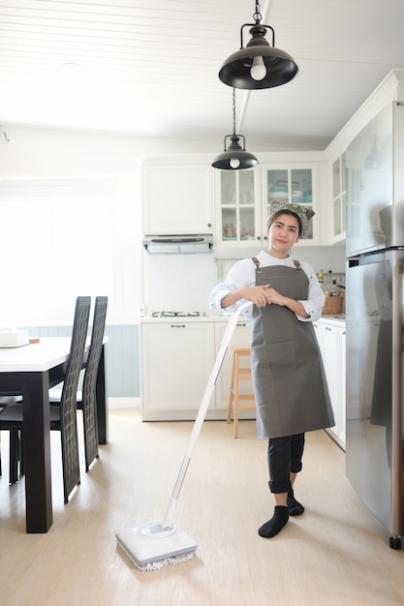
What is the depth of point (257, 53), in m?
1.935
